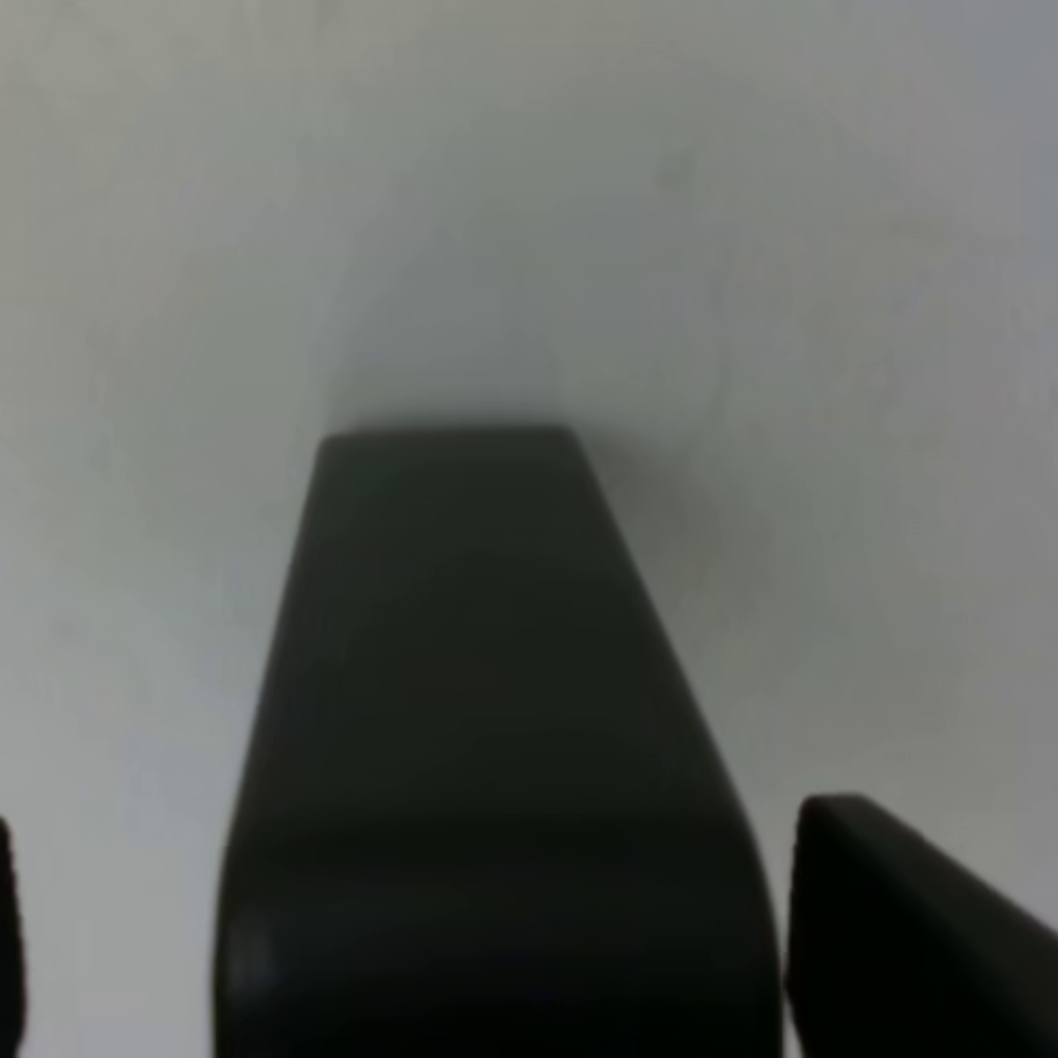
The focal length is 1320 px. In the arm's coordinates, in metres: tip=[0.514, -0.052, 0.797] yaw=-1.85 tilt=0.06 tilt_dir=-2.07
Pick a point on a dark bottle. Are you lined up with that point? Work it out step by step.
Dark bottle: pixel (481, 730)
Going straight down, the gripper lands at: (365, 590)
Offset right in the picture ~ 0.003 m
Offset up in the picture ~ 0.028 m, ignoring height (the point only appears below the landing spot because of the viewpoint)
Picture right, in the arm's axes = (cos(yaw), sin(yaw)) = (cos(-1.85), sin(-1.85)) = (-0.276, -0.961)
Picture up, in the arm's axes = (-sin(yaw), cos(yaw)) = (0.961, -0.276)
Move = offset right * picture right + offset up * picture up = 0.003 * (-0.276, -0.961) + 0.028 * (0.961, -0.276) = (0.026, -0.011) m
Target = tip + move = (0.514, -0.052) + (0.026, -0.011) = (0.540, -0.063) m
Distance to move = sqrt(0.026**2 + (-0.011)**2) = 0.028 m
Lined up (within 0.02 m)? 0.028 >= 0.02, so no
